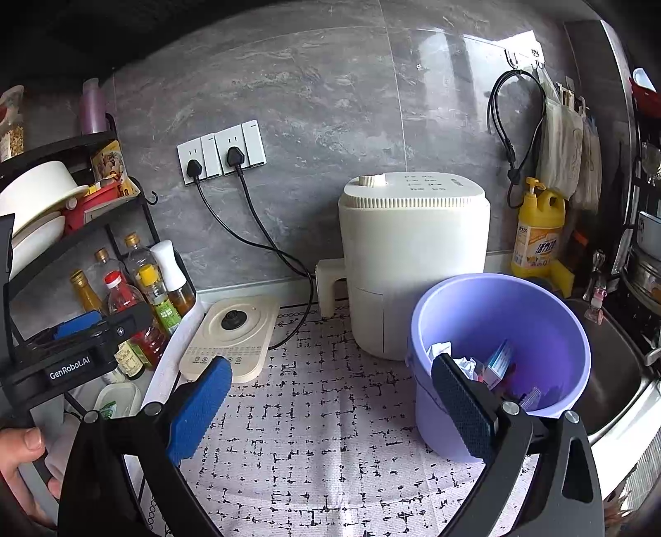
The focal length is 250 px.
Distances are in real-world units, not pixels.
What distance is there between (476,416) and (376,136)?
18.16 inches

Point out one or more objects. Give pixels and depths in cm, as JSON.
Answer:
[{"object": "grey marble wall", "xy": [331, 103], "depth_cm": 37.0}]

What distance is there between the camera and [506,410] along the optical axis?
0.062 meters

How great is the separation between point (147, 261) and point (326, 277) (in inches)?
15.19

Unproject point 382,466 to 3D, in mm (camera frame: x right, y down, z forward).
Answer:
(63, 222, 244)

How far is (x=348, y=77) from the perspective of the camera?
0.341 metres

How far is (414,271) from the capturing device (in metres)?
0.284

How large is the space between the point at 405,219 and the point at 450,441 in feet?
0.780

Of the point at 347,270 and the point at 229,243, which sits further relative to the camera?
the point at 229,243

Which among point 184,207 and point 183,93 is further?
point 184,207

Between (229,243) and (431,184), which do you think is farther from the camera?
(229,243)

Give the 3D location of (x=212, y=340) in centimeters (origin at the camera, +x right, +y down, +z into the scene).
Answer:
(-22.8, 11.0, 44.8)

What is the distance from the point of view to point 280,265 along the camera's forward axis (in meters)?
0.539

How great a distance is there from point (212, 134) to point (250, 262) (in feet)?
0.928

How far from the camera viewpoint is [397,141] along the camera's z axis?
408 millimetres

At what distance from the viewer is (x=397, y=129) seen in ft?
1.298

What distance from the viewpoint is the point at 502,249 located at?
0.517 metres

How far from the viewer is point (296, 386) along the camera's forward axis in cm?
37.3
